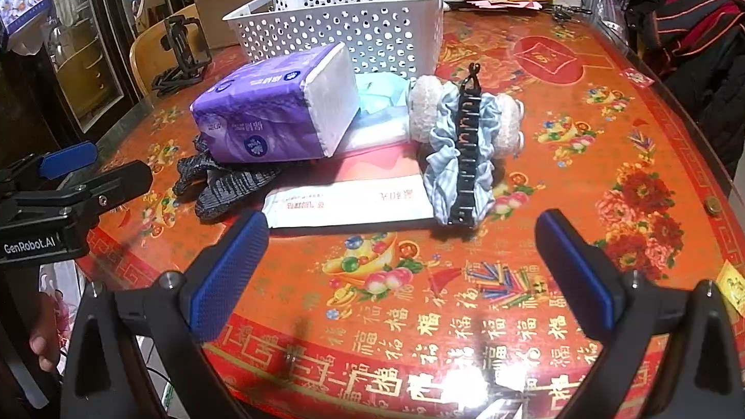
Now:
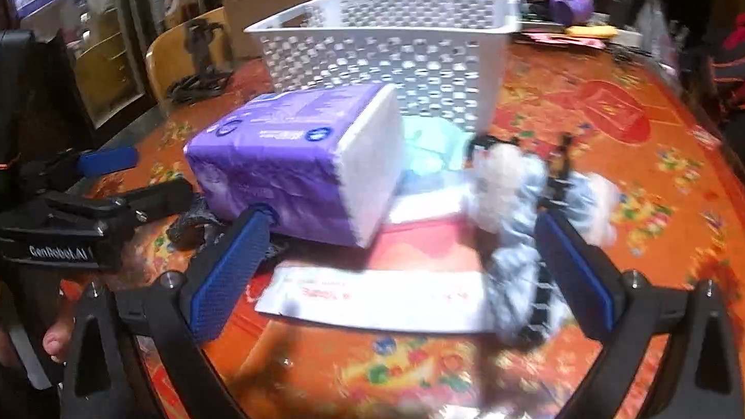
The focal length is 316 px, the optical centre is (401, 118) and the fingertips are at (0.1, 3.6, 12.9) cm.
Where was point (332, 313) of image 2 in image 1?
[311, 219]
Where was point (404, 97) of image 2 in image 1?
[356, 59]
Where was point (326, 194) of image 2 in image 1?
[300, 116]
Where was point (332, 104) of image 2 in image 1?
[299, 58]
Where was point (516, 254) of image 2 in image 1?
[441, 152]
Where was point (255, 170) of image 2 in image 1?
[248, 109]
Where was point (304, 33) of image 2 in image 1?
[272, 16]
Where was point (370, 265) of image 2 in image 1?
[337, 179]
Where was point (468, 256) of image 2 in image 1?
[411, 164]
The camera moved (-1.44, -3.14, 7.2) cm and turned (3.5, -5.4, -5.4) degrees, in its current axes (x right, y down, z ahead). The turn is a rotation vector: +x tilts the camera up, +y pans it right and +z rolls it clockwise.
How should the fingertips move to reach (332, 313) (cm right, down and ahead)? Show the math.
Same point in image 1: (311, 219)
Lens distortion: too large to triangulate
Depth by eye ≈ 16.3 cm
Right of the camera ≈ -4.2 cm
Down from the camera ≈ 11.9 cm
From the fingertips = (right, down, depth) − fingertips = (-4.2, 11.9, 16.3) − (0.1, 3.6, 12.9) = (-4.3, 8.3, 3.4) cm
If I closed now, would that point be between the fingertips? no
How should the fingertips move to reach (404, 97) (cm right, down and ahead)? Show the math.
Same point in image 1: (356, 59)
Lens distortion: too large to triangulate
Depth by eye ≈ 31.5 cm
Right of the camera = (x − centre x) × depth / focal length = (404 − 401) × 31.5 / 316 = 0.3 cm
Down from the camera = (y − centre y) × depth / focal length = (97 − 118) × 31.5 / 316 = -2.1 cm
From the fingertips = (right, down, depth) − fingertips = (0.3, -2.1, 31.5) − (0.1, 3.6, 12.9) = (0.2, -5.7, 18.6) cm
If I closed now, would that point be between the fingertips? no
